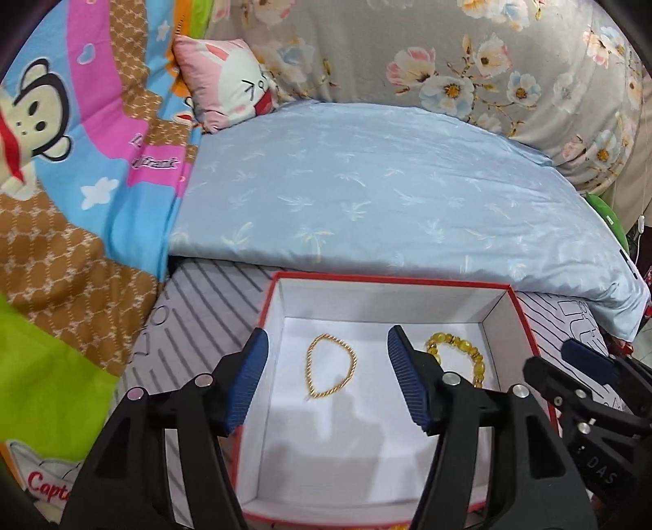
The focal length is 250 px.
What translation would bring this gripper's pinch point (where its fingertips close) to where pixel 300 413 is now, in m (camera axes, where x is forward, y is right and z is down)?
(0.048, -0.021, 0.087)

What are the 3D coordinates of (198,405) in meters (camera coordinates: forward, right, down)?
(0.061, -0.039, 0.043)

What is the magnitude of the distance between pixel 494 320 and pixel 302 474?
23.6cm

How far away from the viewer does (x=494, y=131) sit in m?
0.771

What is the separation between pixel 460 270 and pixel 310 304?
0.564ft

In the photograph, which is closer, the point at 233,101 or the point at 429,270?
the point at 429,270

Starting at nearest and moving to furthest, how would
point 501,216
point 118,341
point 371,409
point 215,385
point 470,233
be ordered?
point 215,385
point 371,409
point 118,341
point 470,233
point 501,216

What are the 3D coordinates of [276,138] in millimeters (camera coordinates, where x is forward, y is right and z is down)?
(527, -115, -297)

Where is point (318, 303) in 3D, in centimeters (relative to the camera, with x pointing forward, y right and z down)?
(22.8, -0.6, 3.6)

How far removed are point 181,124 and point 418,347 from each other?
1.976 feet

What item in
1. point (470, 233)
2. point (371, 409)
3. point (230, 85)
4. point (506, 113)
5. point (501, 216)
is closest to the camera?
point (371, 409)

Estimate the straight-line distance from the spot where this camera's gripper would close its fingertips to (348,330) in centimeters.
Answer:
11.3

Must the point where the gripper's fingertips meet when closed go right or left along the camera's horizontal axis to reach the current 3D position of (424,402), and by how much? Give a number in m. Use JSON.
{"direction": "right", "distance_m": 0.032}

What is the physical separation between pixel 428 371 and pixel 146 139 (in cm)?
54.4

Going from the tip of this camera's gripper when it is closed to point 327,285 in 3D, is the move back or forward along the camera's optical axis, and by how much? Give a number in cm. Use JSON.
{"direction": "forward", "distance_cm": 8.0}

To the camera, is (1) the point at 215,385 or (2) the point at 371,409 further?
(2) the point at 371,409

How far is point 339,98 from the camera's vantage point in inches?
31.82

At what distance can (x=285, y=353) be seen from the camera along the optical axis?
218 millimetres

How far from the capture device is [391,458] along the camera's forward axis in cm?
15.0

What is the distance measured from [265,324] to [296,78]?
0.943 meters

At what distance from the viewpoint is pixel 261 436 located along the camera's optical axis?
15.6 centimetres

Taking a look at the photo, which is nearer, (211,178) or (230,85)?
(211,178)

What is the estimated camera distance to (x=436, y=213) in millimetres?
334

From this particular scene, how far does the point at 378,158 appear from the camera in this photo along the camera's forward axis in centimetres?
46.0

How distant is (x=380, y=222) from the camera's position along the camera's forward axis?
307 millimetres

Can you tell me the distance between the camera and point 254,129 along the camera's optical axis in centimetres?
58.9

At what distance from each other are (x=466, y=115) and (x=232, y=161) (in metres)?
0.915
